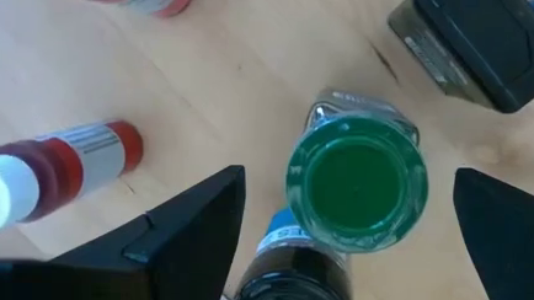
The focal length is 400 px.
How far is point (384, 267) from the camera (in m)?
0.239
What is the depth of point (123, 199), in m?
0.245
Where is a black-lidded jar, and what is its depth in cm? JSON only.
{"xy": [292, 299], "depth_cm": 13.3}
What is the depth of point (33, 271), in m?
0.037
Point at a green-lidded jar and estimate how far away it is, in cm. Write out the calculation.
Location: (358, 173)
Edge pixels: (294, 149), (424, 201)
Size in the image = √((424 - 294)² + (201 - 149)²) = 140 px
Real size ≈ 4.4 cm
Distance from the camera = focal length × real size / size in the image = 400 × 4.4 / 140 = 12.6 cm
